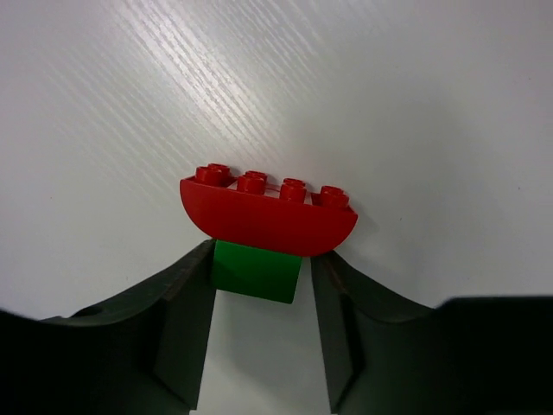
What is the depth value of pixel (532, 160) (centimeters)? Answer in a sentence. The z-distance from the camera to pixel (532, 160) is 14 cm.
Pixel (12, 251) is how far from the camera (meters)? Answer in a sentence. Pixel (12, 251) appears at a camera distance of 0.16 m.
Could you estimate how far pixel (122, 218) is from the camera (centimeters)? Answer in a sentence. The z-distance from the camera to pixel (122, 218) is 16 cm.
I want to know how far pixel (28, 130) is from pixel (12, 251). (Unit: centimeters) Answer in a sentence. Taking depth into account, pixel (28, 130) and pixel (12, 251) are 6 cm apart.
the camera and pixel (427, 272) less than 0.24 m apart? yes
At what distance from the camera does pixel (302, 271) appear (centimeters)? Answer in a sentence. In camera coordinates, pixel (302, 271) has a depth of 16 cm.
